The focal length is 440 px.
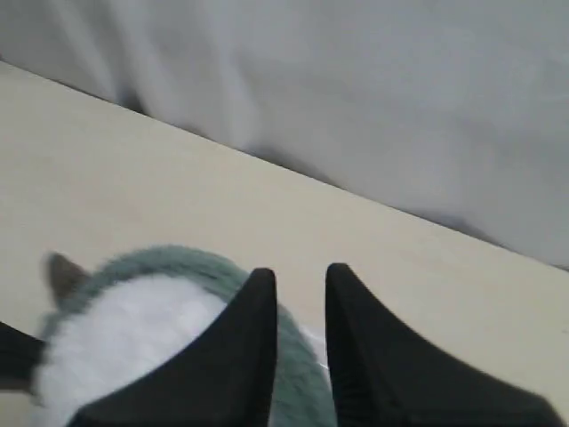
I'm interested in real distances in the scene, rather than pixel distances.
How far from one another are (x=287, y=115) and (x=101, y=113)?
25.6 cm

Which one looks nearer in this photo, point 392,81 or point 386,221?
point 392,81

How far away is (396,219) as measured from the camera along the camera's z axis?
0.44 meters

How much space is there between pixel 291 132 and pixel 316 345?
0.21m

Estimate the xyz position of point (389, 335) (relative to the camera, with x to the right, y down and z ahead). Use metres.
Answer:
(0.019, 0.025, 0.079)

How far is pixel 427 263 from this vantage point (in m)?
0.41

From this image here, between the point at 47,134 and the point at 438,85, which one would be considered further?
the point at 47,134

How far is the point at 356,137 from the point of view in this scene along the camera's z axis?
414 millimetres

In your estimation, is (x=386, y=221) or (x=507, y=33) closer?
(x=507, y=33)

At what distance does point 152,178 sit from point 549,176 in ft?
1.23

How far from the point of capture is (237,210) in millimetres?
448

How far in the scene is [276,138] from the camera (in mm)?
466

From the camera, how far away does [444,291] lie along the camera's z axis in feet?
1.28

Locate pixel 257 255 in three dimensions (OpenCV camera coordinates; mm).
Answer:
(-25, 56, 410)

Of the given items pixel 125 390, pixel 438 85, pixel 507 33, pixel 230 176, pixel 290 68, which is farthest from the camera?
pixel 230 176

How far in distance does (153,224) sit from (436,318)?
0.904ft

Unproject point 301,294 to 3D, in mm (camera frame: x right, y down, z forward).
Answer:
(16, 85, 384)

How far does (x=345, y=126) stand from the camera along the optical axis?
16.19 inches

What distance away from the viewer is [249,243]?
420 mm

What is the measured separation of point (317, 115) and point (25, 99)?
1.282 ft

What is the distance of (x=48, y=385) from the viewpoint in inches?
6.53

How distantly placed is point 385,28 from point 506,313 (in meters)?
0.26

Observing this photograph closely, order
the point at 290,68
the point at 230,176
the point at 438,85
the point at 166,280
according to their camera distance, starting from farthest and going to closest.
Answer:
the point at 230,176 > the point at 290,68 > the point at 438,85 > the point at 166,280
